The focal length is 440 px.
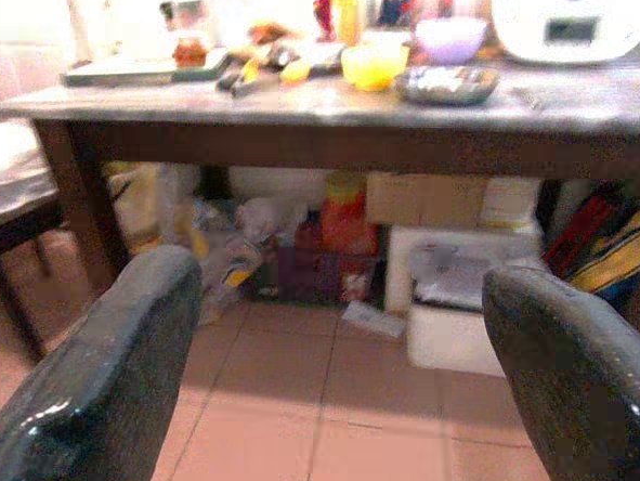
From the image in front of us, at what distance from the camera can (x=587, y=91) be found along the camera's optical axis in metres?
0.696

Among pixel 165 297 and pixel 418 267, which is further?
pixel 418 267

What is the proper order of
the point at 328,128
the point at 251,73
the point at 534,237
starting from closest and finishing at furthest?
the point at 328,128 → the point at 251,73 → the point at 534,237

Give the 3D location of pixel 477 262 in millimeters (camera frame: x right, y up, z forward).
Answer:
(378, -53, 1066)

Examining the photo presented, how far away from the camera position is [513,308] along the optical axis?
0.295 feet

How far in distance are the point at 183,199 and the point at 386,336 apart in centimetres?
66.7

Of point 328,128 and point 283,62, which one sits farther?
point 283,62

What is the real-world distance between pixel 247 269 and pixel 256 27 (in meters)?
0.595

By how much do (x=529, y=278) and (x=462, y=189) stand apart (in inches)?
42.48

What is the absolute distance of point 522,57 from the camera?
35.03 inches

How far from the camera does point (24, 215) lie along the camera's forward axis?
40.32 inches

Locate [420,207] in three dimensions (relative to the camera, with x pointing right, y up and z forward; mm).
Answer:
(262, 86, 1153)

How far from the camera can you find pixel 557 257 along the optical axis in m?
1.191

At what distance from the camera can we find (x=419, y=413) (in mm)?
1016

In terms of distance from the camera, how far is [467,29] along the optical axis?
88.2 centimetres

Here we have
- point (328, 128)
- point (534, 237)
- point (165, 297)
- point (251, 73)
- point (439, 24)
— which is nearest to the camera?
point (165, 297)

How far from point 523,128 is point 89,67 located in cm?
80.2

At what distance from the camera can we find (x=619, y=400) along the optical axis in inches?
2.39

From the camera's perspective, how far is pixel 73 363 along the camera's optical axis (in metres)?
0.060

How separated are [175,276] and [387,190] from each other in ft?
3.551

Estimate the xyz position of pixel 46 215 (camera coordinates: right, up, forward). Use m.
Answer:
(-0.655, 0.061, 1.055)

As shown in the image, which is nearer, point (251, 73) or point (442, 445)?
point (251, 73)

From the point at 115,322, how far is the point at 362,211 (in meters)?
1.171
